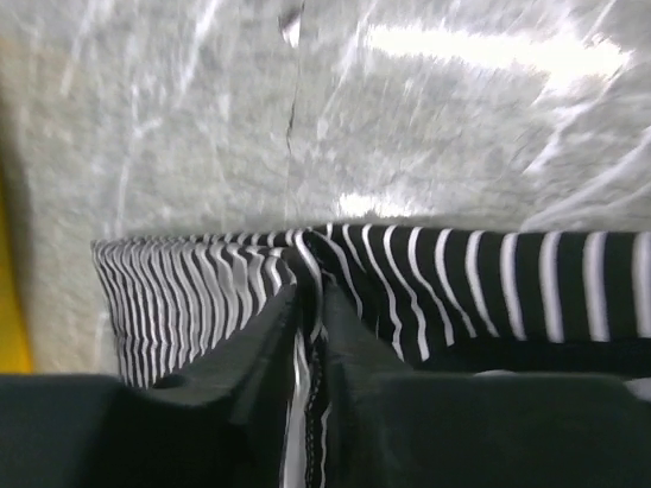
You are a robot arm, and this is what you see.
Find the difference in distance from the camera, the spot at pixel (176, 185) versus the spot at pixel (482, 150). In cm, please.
roughly 10.1 centimetres

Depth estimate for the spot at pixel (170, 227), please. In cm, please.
roughly 24.5 centimetres

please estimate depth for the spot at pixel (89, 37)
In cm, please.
roughly 25.4 centimetres

